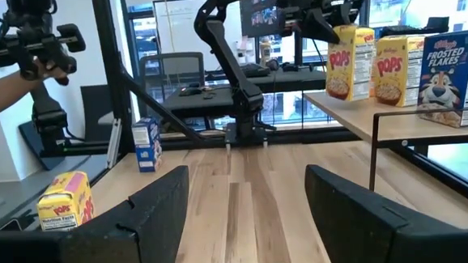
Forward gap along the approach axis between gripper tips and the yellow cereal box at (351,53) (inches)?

Approximately 14.6 inches.

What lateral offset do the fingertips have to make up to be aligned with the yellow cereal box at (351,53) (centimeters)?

20.4 centimeters to the right or so.

